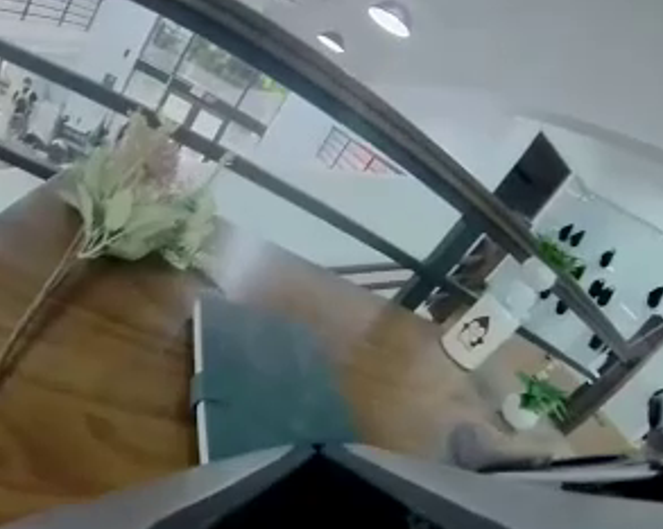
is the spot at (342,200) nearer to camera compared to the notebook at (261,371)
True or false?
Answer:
False.
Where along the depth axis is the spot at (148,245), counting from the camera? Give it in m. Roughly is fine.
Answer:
0.27
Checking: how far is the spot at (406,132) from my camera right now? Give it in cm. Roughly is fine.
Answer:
60
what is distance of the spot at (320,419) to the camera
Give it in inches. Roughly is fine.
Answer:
10
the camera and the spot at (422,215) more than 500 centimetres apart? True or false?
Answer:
False.
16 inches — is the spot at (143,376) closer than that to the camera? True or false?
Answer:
True.
